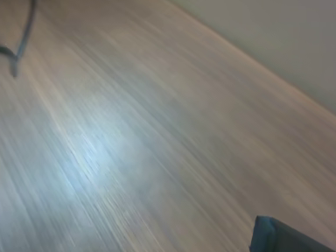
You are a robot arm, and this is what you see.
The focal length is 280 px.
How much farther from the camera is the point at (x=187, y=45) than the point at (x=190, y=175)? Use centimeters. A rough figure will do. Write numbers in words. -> Eighteen centimetres
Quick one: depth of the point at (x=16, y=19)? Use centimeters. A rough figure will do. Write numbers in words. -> Fifty-nine centimetres
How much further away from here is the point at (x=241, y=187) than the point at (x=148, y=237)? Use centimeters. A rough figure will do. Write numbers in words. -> Five centimetres
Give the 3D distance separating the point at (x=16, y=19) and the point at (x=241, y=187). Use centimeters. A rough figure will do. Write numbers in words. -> Fifty-eight centimetres
